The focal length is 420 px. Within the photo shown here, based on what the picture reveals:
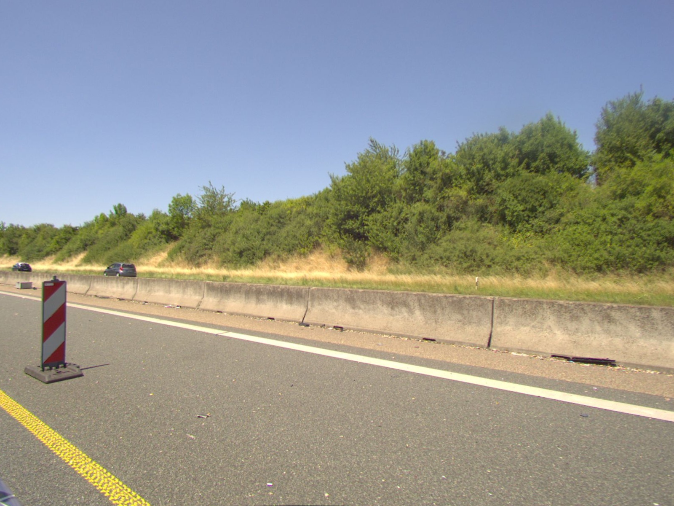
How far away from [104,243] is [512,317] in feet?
239

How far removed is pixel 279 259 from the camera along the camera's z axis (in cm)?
4094

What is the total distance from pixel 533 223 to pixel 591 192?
157 inches

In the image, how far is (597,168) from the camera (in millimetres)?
30928

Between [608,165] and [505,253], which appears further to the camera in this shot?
[608,165]

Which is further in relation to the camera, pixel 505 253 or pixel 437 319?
pixel 505 253

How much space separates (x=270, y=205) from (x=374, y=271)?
62.4 ft

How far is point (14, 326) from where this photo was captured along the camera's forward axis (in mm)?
8790

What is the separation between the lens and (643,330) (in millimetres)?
5851

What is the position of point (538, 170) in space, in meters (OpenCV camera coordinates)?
(15.75, -6.35, 34.40)

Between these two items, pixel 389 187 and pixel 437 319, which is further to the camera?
pixel 389 187

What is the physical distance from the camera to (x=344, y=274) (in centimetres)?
3422

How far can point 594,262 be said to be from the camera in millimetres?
24292

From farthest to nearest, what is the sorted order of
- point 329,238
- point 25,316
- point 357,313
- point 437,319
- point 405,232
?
point 329,238, point 405,232, point 25,316, point 357,313, point 437,319

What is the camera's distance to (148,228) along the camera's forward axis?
62890mm

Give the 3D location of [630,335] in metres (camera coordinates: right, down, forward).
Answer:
(3.91, 1.06, 5.93)

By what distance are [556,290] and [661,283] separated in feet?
14.8

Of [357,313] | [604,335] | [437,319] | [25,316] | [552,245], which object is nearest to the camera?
[604,335]

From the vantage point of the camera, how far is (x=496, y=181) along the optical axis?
31.5 m

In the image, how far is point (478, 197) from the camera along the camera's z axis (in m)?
33.0

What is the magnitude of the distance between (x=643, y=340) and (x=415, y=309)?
3.27 m

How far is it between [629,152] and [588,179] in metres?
5.07

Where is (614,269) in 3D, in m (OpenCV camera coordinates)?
(15.15, 0.86, 24.29)
